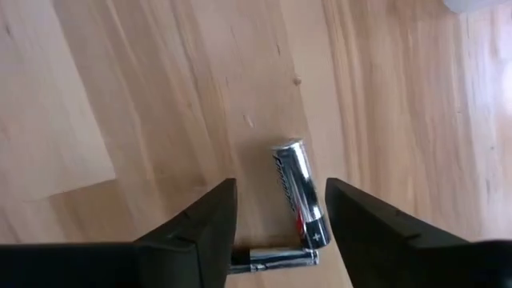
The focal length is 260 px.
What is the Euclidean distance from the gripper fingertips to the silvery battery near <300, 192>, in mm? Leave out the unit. 8
